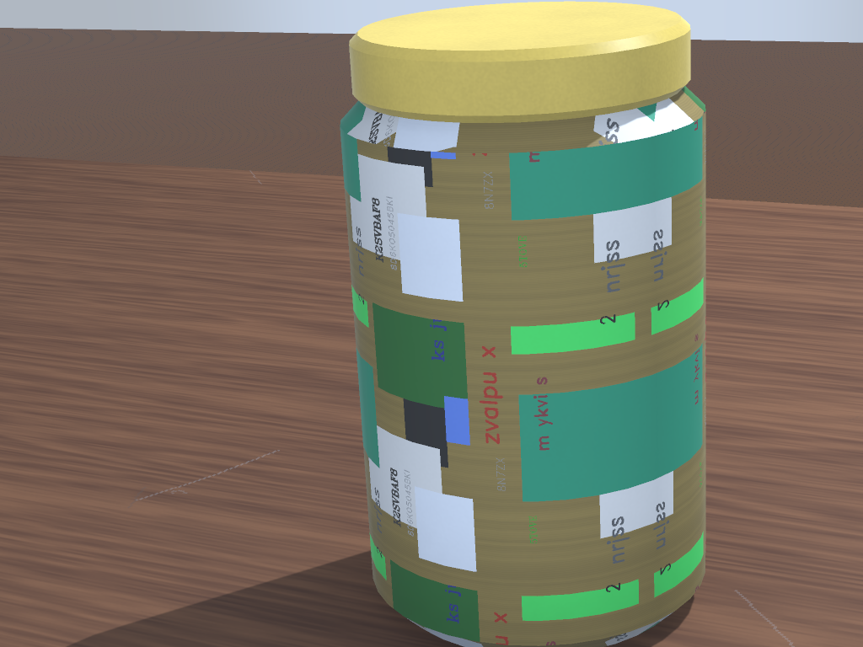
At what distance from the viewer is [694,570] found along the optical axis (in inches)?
14.89

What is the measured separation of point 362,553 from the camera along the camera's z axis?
0.423 meters

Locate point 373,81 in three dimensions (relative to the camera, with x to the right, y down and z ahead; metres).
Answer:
(-0.012, -0.052, 0.341)

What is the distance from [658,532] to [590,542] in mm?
18

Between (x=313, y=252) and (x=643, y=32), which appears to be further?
(x=313, y=252)

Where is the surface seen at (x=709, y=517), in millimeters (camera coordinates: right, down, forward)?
(75, 52, 431)

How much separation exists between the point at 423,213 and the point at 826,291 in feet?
1.032

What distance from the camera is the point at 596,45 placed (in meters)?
0.326

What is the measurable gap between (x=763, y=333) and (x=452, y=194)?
0.266m

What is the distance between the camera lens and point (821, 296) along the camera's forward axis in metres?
0.605

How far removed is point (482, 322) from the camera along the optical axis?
33.8 cm

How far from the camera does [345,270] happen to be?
671mm

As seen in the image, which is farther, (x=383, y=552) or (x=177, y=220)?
(x=177, y=220)

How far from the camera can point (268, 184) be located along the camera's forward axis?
828 millimetres

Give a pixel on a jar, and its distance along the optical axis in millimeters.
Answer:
(530,318), 336 millimeters

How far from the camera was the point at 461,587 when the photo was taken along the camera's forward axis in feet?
1.185

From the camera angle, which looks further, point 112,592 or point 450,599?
point 112,592

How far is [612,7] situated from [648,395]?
93 mm
